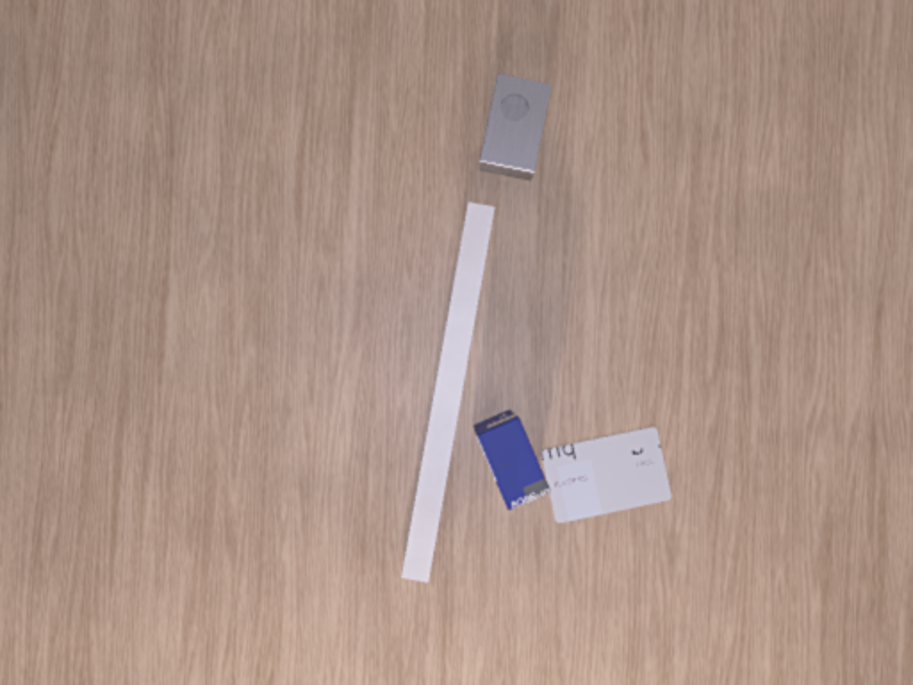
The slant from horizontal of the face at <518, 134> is 0°.
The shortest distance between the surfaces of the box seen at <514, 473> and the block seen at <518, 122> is 168 millimetres.
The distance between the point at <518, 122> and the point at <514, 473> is 245 millimetres.
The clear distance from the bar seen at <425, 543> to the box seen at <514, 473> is 12 millimetres.
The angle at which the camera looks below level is 88°.
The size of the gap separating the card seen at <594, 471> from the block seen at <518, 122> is 194 millimetres.
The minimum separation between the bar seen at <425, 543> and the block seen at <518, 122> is 28 millimetres.
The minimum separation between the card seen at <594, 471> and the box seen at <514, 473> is 6 millimetres.
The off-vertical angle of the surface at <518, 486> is 90°.
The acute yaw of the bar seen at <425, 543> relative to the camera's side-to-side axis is 80°.
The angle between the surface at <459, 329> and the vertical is 90°.
